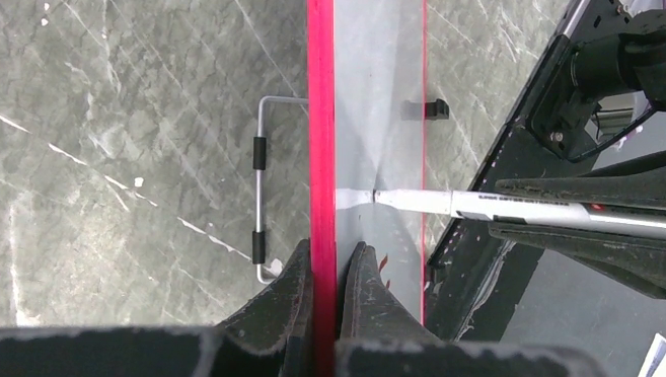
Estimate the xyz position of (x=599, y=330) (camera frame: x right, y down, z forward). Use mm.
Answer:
(329, 175, 513)

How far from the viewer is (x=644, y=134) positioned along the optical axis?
53.1cm

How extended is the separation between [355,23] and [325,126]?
0.134 ft

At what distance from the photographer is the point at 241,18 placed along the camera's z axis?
1.156 ft

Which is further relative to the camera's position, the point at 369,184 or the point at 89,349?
the point at 369,184

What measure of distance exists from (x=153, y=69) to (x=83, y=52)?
0.149 feet

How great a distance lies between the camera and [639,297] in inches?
21.18

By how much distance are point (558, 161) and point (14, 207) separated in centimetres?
50.2

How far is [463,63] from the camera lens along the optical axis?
43.0 cm

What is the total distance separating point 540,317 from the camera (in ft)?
1.563

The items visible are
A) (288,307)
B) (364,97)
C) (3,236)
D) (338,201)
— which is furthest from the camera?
(3,236)

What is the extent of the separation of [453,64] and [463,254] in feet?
0.622

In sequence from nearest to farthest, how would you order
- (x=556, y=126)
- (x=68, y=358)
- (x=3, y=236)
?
1. (x=68, y=358)
2. (x=3, y=236)
3. (x=556, y=126)

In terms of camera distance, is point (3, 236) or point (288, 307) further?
point (3, 236)

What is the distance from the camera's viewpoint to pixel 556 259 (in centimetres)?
48.0

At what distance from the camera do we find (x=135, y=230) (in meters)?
0.331

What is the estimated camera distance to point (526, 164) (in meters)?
0.461

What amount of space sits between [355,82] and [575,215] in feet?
0.275

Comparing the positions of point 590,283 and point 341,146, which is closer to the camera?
point 341,146

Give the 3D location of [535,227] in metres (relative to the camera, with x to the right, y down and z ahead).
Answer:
(0.070, 0.013, 0.147)

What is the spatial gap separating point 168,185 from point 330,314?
26.0 centimetres

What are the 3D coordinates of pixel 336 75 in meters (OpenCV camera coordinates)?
(0.001, -0.029, 0.115)

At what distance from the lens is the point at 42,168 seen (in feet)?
1.014
